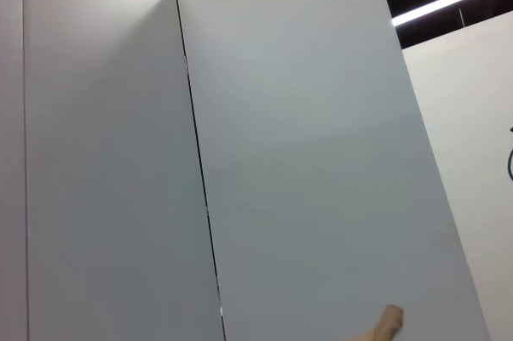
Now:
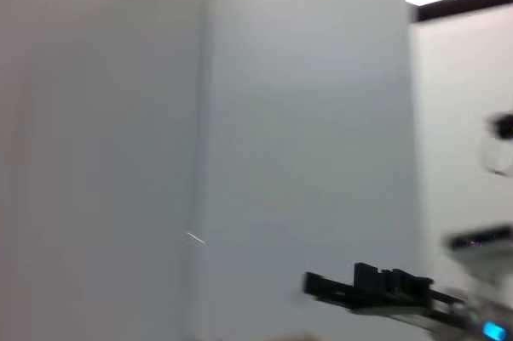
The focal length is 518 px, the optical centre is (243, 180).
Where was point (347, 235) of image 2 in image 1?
[373, 296]
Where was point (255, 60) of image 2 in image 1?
[242, 122]
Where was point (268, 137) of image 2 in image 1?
[270, 200]
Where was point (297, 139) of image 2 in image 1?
[301, 198]
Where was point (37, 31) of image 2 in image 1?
[19, 130]
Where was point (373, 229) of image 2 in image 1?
[401, 285]
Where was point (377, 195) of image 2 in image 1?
[398, 248]
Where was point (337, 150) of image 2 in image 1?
[345, 205]
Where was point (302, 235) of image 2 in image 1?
[325, 303]
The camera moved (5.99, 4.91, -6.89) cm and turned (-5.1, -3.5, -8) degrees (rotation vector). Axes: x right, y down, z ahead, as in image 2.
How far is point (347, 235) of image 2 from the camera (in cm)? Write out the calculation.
Match in image 1: (373, 296)
Lens distortion: small
Without the rotation = (373, 296) rotated by (5.1, 3.5, 8) degrees = (390, 269)
Parallax in x = 390 - 347 = 43 px
Pixels from centre = 390 - 243 = 147 px
Depth = (focal length * move right - pixels from centre * move ahead) / parallax = (518 * 5.99 - 147 * (-6.89)) / 43 = (3102.82 - (-1012.83)) / 43 = 4115.65 / 43 = 95.7 cm
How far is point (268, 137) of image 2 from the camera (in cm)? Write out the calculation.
Match in image 1: (270, 200)
Lens distortion: small
Without the rotation = (270, 200) rotated by (5.1, 3.5, 8) degrees = (302, 160)
Parallax in x = 302 - 268 = 34 px
Pixels from centre = 302 - 243 = 59 px
Depth = (focal length * move right - pixels from centre * move ahead) / parallax = (518 * 5.99 - 59 * (-6.89)) / 34 = (3102.82 - (-406.51)) / 34 = 3509.33 / 34 = 103.2 cm
